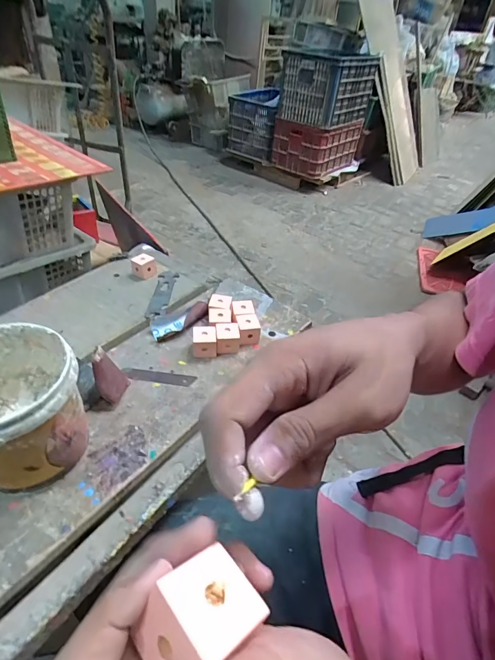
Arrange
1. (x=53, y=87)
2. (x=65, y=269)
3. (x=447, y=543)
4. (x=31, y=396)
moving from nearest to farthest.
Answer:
(x=447, y=543) < (x=31, y=396) < (x=65, y=269) < (x=53, y=87)

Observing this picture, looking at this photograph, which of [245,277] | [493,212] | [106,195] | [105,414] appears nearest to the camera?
[105,414]

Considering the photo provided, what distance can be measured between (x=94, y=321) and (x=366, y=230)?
2.279 meters

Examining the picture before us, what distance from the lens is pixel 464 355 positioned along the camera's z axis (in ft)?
0.975

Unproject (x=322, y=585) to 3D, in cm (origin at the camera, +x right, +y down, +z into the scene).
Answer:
(7.3, 24.9, 37.5)

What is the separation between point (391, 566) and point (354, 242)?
221.9 centimetres

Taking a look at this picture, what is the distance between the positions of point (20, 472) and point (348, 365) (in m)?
0.328

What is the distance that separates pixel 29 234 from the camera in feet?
2.526

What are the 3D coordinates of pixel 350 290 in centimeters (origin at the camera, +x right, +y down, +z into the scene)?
(51.4, -19.8, 192.3)

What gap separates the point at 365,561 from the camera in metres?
0.365

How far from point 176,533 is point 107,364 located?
33.4 centimetres

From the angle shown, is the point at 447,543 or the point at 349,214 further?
the point at 349,214

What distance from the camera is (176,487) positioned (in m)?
0.421

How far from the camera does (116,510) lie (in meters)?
0.391

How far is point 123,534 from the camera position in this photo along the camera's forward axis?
37.8cm

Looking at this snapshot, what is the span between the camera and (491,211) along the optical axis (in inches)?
92.29

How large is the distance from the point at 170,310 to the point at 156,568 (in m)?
0.495

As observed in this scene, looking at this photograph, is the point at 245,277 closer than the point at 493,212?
Yes

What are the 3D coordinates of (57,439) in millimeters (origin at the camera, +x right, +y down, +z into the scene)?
(-176, 102, 357)

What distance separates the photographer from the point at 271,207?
268.1 centimetres

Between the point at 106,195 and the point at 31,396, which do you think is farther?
the point at 106,195

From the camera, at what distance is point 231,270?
1956 mm

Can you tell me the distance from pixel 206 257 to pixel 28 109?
0.975 metres
